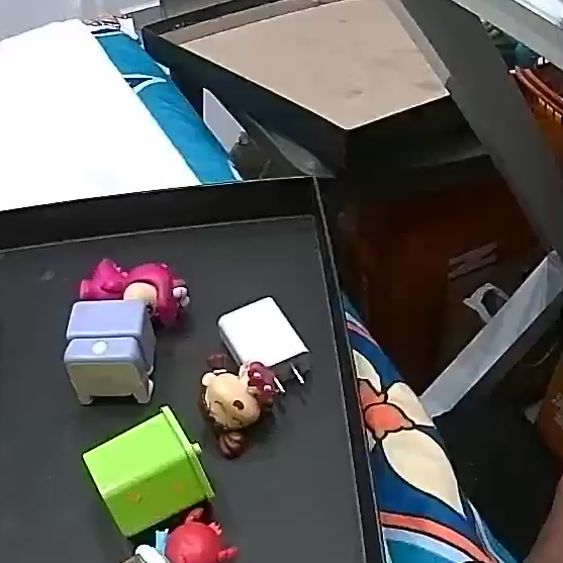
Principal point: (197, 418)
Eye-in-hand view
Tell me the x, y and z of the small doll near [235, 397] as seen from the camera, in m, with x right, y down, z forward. (0.016, 0.005, 0.400)
